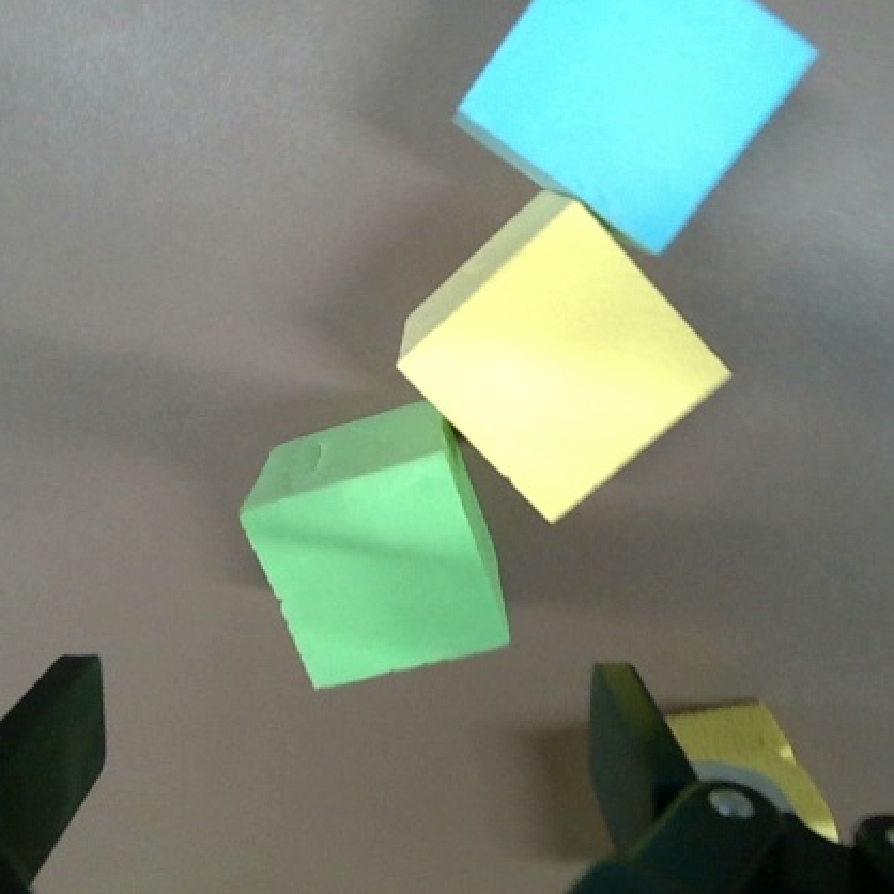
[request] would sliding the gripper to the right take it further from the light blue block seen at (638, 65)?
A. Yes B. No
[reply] B. No
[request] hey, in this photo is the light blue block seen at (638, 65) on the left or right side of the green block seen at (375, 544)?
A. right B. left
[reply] A. right
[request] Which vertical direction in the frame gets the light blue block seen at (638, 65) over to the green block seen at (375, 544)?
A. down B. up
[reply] A. down
